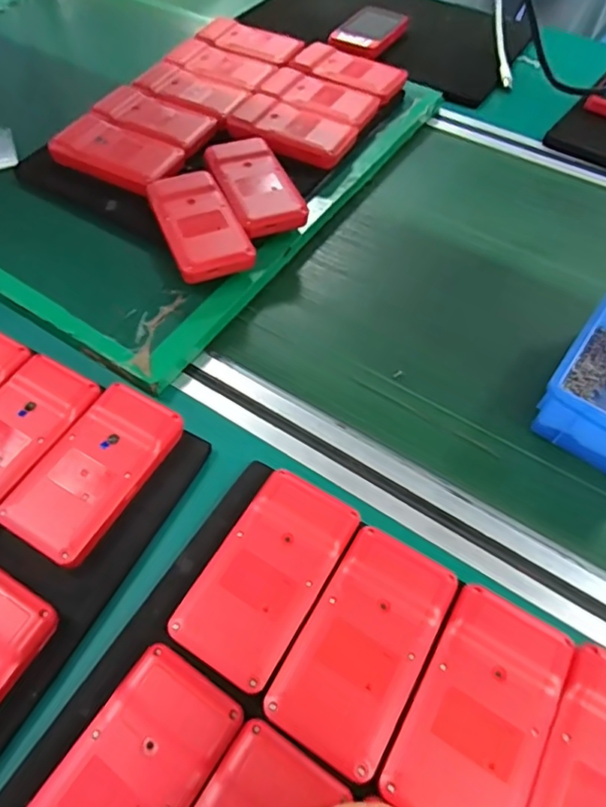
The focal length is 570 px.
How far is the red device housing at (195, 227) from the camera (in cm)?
48.4
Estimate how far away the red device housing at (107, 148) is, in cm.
53.7
